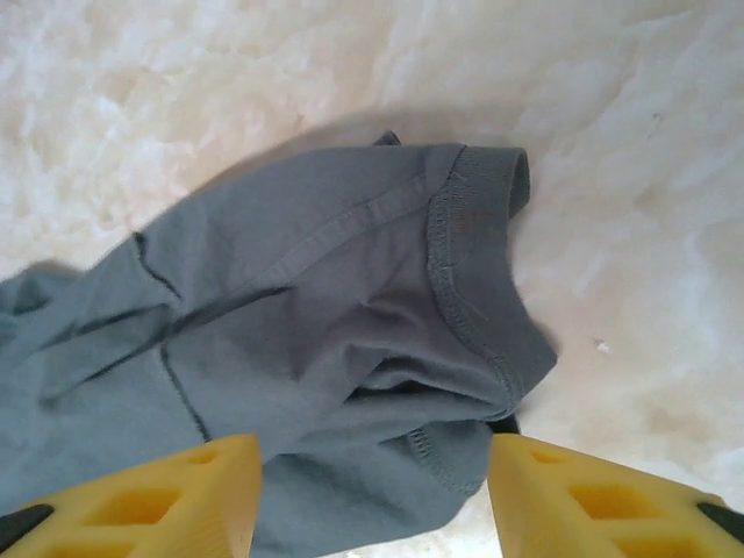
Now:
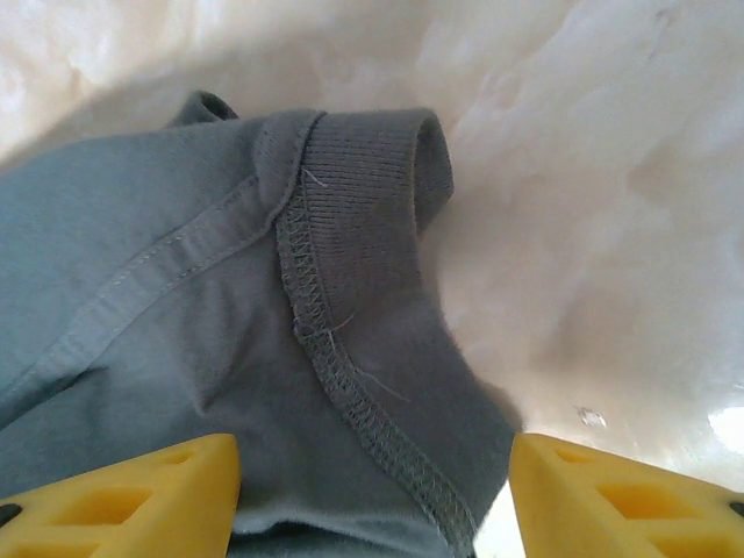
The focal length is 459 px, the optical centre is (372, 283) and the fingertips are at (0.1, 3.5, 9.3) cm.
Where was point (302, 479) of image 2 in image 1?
[420, 348]
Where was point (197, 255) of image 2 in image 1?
[379, 215]
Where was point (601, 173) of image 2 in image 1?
[618, 197]
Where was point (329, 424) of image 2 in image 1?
[438, 324]
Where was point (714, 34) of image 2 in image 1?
[686, 129]
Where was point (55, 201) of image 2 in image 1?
[293, 182]
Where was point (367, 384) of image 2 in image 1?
[465, 306]
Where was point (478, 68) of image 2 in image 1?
[551, 133]
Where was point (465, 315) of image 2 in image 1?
[529, 276]
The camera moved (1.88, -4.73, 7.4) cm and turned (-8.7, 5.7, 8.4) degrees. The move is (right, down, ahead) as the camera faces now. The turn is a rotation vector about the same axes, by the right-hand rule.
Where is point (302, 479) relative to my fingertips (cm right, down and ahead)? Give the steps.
In image 1: (420, 348)
Lens distortion: small
With the camera's turn undone = (420, 348) rotated by (8.7, -5.7, -8.4) degrees = (378, 274)
Disparity in y = 274 - 479 = -205 px
Pixels from centre = 274 - 283 = -9 px
Depth = (focal length × move down - pixels from centre × move ahead) / disparity = (459 × (-4.73) - (-9) × 7.4) / (-205) = (-2171.07 - (-66.6)) / (-205) = -2104.47 / (-205) = 10.3 cm
Right of the camera = (x - centre x) × depth / focal length = (302 - 372) × 10.3 / 459 = -1.6 cm
Down from the camera = (y - centre y) × depth / focal length = (479 - 283) × 10.3 / 459 = 4.4 cm
From the fingertips = (right, down, depth) - fingertips = (-1.6, 4.4, 10.3) - (0.1, 3.5, 9.3) = (-1.7, 0.9, 1.0) cm
Between the fingers? maybe
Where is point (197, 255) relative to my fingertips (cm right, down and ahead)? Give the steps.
In image 1: (379, 215)
Lens distortion: small
With the camera's turn undone = (379, 215) rotated by (8.7, -5.7, -8.4) degrees = (317, 144)
Disparity in x = 317 - 197 = 120 px
Pixels from centre = 317 - 372 = -55 px
Depth = (focal length × move right - pixels from centre × move ahead) / disparity = (459 × 1.88 - (-55) × 7.4) / 120 = (862.92 - (-407)) / 120 = 1269.92 / 120 = 10.6 cm
Right of the camera = (x - centre x) × depth / focal length = (197 - 372) × 10.6 / 459 = -4.0 cm
Down from the camera = (y - centre y) × depth / focal length = (255 - 283) × 10.6 / 459 = -0.6 cm
From the fingertips = (right, down, depth) - fingertips = (-4.0, -0.6, 10.6) - (0.1, 3.5, 9.3) = (-4.1, -4.1, 1.3) cm
Between the fingers? no
